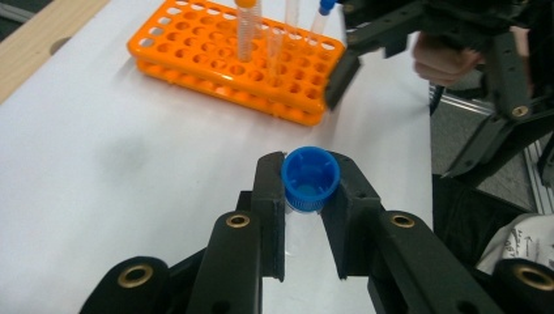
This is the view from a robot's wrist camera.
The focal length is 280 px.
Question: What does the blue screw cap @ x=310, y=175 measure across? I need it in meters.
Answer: 0.018 meters.

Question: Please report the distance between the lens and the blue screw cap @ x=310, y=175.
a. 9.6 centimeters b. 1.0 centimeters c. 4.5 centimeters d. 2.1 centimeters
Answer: a. 9.6 centimeters

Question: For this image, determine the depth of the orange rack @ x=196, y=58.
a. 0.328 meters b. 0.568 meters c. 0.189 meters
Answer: a. 0.328 meters

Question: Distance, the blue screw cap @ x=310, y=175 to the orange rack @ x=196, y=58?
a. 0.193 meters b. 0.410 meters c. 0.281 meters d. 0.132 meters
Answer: c. 0.281 meters

